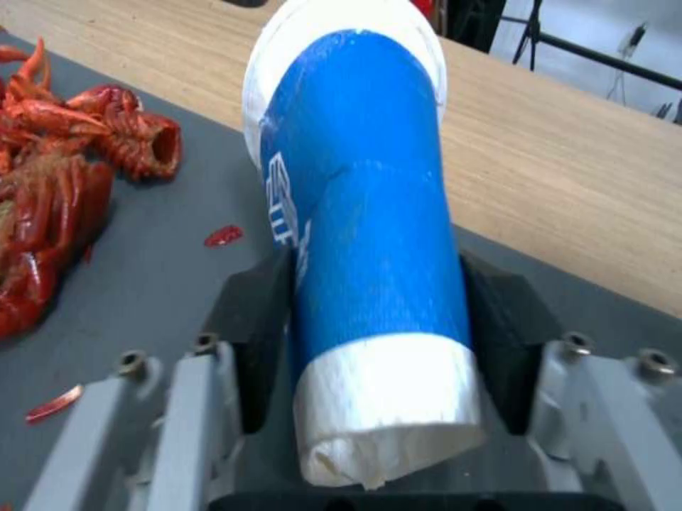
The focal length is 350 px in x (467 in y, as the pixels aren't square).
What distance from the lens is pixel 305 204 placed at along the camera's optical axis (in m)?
0.113

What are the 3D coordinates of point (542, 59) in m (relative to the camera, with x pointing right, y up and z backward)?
(1.214, 0.893, -2.057)

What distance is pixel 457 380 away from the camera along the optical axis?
0.280 feet

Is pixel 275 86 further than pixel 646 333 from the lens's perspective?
No

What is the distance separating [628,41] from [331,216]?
257.7 centimetres

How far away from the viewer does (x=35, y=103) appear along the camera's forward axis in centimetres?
15.7

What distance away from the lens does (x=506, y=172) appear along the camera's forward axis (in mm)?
250

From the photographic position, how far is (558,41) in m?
1.979

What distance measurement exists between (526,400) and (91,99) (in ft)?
0.743

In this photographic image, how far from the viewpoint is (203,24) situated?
0.304 m

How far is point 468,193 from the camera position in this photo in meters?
0.228

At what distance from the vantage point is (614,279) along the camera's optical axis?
0.204 metres

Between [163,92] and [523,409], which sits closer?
[523,409]

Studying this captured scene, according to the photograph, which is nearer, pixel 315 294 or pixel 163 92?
pixel 315 294

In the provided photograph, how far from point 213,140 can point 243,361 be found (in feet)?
0.530

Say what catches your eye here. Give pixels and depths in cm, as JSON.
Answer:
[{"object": "blue paper cup", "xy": [369, 234], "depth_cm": 9.6}]

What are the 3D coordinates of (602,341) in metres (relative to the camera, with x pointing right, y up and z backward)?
(0.132, -0.033, -0.172)

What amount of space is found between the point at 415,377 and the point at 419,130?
0.217 feet
